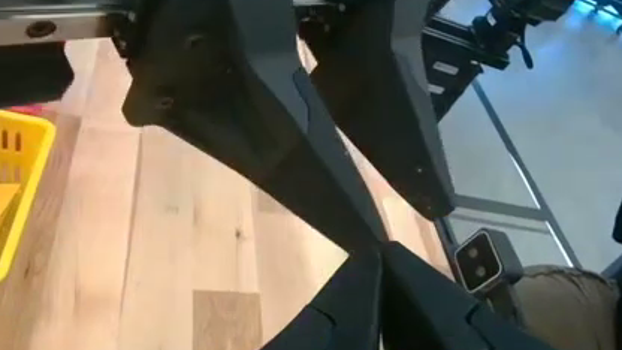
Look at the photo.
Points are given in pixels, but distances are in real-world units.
The segment joining the spot at column 305, row 338 and the spot at column 530, row 186 has a length of 244 centimetres.
The picture puts the spot at column 365, row 84 at a depth of 16 centimetres.
In the depth comparison of the spot at column 530, row 186 and the spot at column 352, row 88, the closer one is the spot at column 352, row 88.
As for the spot at column 305, row 338 and the spot at column 402, row 105, the farther away is the spot at column 402, row 105.
Comparing the spot at column 388, row 27 and the spot at column 536, row 112, the more distant object is the spot at column 536, row 112.
